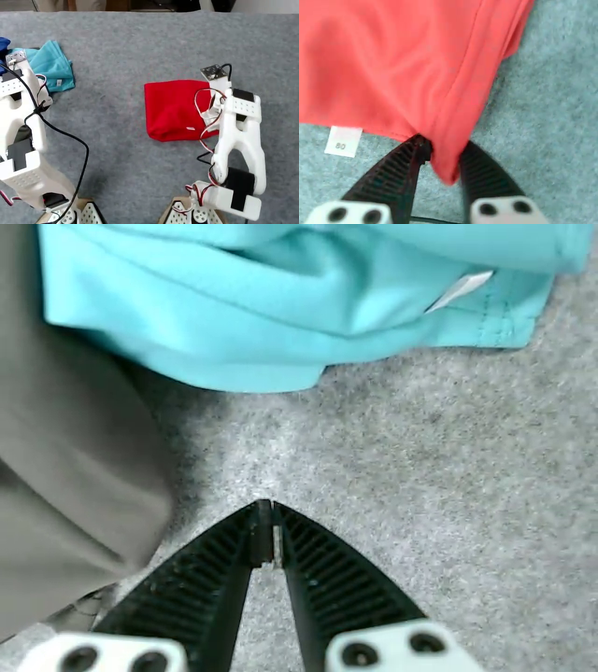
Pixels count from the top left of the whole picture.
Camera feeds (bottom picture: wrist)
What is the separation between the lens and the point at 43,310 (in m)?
0.080

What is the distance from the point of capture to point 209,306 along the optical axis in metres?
0.083

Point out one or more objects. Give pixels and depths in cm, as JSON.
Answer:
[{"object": "taupe cloth", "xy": [65, 458], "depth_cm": 11.5}]

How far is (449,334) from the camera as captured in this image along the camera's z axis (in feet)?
0.437

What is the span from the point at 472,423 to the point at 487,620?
0.281 feet

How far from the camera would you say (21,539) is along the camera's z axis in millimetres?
137

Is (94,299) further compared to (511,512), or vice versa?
(511,512)

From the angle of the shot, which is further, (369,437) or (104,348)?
(369,437)

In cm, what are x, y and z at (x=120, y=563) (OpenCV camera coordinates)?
(-5.3, 3.8, 13.4)

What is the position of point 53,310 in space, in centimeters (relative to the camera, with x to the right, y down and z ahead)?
(-4.3, -2.4, 7.9)

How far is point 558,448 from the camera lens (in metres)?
0.153

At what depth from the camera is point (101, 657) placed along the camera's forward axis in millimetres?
71

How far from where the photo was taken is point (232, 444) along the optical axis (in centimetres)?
15.0

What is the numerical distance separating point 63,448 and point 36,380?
29 millimetres

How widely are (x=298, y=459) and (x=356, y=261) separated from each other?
2.86 inches

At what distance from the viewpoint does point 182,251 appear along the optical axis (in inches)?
3.04

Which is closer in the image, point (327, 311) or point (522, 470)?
point (327, 311)

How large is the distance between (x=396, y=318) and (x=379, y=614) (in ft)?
0.225
